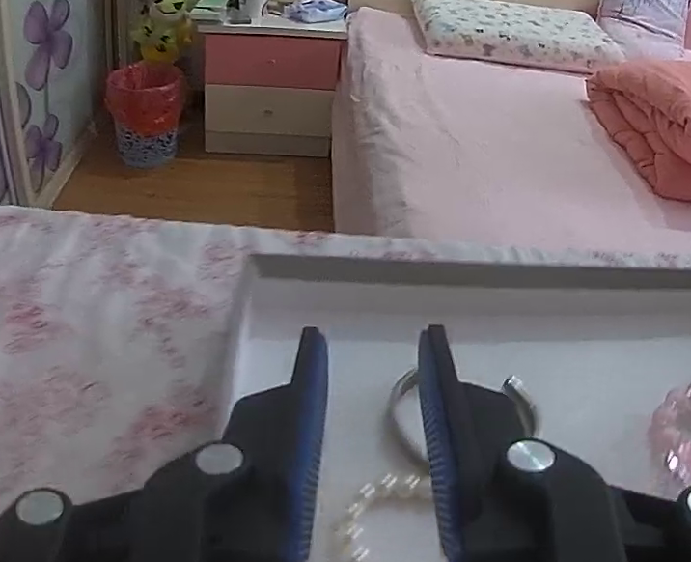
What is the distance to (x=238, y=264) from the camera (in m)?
0.335

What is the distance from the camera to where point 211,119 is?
187.7 centimetres

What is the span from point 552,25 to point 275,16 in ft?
2.967

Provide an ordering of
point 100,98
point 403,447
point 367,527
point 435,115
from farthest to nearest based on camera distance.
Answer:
point 100,98 > point 435,115 > point 403,447 > point 367,527

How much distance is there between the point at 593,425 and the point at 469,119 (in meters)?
1.129

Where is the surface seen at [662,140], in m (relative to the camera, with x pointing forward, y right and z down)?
(1.112, 0.677, -0.284)

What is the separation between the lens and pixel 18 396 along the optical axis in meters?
0.240

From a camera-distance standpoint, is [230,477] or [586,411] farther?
[586,411]

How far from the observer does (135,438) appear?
23.5 cm

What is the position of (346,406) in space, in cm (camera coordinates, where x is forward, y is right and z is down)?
(26.0, 0.0, 5.6)

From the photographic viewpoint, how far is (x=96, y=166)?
1815 mm

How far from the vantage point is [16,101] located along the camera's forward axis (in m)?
1.321

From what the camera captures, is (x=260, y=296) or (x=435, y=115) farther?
(x=435, y=115)

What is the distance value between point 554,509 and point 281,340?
0.229 m

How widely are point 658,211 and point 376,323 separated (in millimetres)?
985

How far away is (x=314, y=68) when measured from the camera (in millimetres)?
1772

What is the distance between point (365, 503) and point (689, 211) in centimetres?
112.6

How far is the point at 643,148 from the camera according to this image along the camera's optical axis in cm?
119.2

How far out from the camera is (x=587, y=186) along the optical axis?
1109mm

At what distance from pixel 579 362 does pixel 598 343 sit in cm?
2.1

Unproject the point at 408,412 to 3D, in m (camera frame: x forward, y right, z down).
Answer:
(0.257, 0.027, 0.059)

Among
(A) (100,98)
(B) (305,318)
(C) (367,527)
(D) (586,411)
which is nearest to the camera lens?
(C) (367,527)
